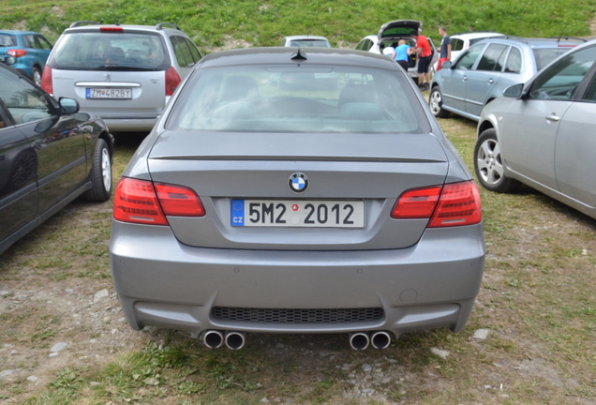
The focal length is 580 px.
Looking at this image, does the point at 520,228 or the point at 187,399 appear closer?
the point at 187,399

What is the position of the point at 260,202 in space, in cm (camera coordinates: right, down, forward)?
(-16, 0, 243)

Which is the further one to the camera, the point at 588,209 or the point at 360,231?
the point at 588,209

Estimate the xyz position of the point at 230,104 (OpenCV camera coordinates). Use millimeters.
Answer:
(-353, -516, 3061)

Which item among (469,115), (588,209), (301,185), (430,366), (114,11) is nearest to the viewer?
(301,185)

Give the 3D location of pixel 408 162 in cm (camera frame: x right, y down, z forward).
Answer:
(47, -17, 248)

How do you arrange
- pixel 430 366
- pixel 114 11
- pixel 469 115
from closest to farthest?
pixel 430 366, pixel 469 115, pixel 114 11

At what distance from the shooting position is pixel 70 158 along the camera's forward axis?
4.96m

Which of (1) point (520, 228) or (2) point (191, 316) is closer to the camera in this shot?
(2) point (191, 316)

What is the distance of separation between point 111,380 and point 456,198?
5.94ft

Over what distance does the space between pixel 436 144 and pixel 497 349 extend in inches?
47.2

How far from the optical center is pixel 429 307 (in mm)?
2559

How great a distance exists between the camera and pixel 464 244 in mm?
2541

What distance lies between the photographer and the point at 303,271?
240 centimetres

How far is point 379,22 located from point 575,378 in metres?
25.0

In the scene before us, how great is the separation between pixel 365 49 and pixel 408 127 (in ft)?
49.7

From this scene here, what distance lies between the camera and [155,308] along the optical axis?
2566mm

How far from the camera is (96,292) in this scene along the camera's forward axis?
12.2 feet

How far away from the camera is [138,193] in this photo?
8.23ft

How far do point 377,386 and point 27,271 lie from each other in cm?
265

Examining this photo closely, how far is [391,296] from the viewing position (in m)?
2.46

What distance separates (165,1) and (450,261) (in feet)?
89.9

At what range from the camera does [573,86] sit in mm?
4926
